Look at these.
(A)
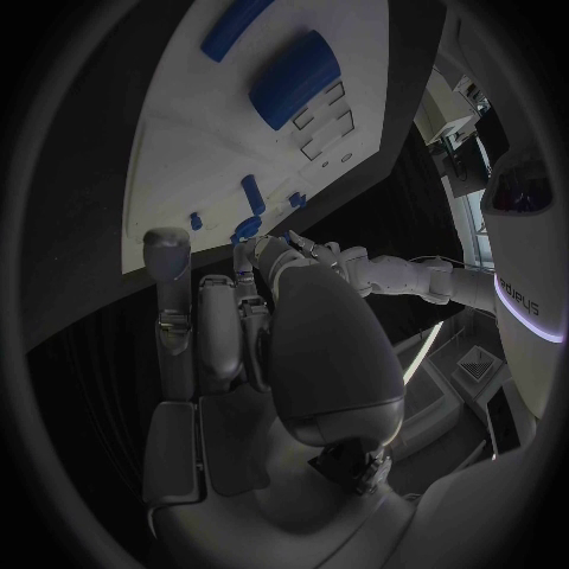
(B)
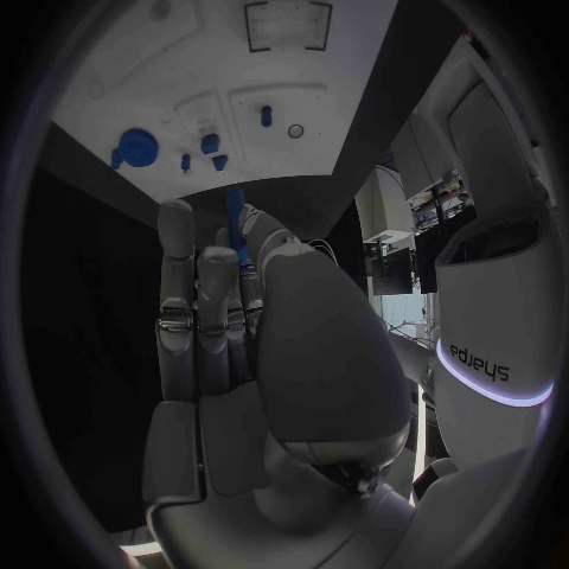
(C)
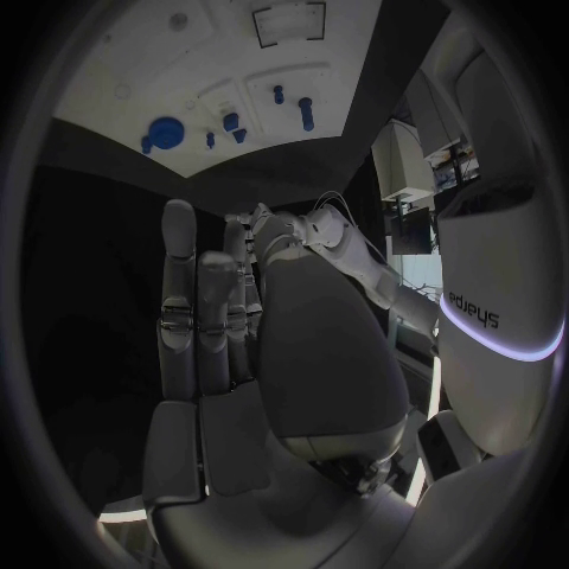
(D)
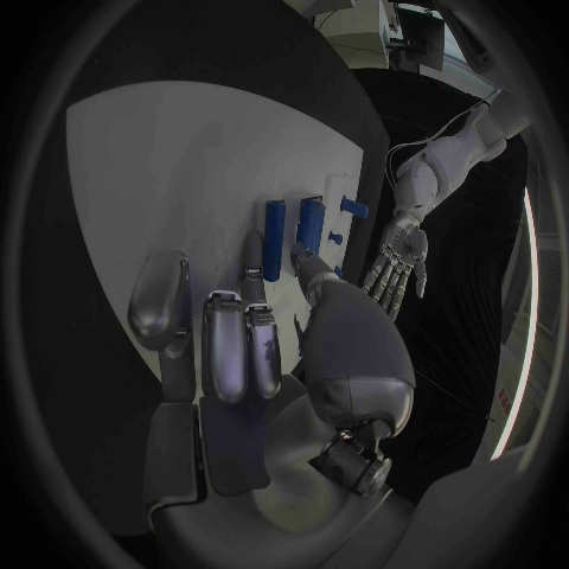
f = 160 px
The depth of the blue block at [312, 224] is 6.2 inches.
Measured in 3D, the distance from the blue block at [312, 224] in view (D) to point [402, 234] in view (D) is 10.7 inches.
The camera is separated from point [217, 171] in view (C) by 13.8 inches.
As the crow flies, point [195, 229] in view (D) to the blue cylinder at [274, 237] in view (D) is 2.6 inches.
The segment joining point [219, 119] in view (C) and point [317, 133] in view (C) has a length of 7.5 inches.
